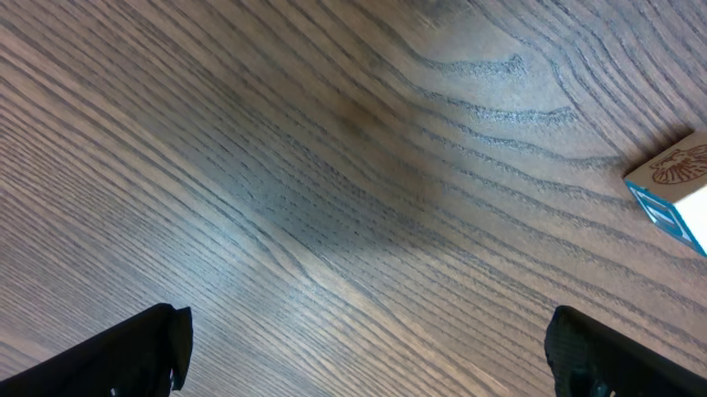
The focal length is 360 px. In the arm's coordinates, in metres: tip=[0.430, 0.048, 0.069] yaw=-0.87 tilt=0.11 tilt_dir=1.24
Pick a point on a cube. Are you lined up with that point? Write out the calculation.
Cube: pixel (666, 183)
Where the gripper would land: (361, 215)
Error right in the image ~ 0.112 m
Error up in the image ~ 0.026 m
Image right, in the arm's axes = (cos(yaw), sin(yaw)) = (cos(-0.87), sin(-0.87)) = (0.645, -0.764)
Image up, in the arm's axes = (-sin(yaw), cos(yaw)) = (0.764, 0.645)
Move = error right * image right + error up * image up = 0.112 * (0.645, -0.764) + 0.026 * (0.764, 0.645) = (0.092, -0.069) m
Target = tip + move = (0.430, 0.048) + (0.092, -0.069) = (0.522, -0.021) m
Distance to move = sqrt(0.092**2 + (-0.069)**2) = 0.115 m
Lined up (within 0.02 m)? 0.115 >= 0.02, so no
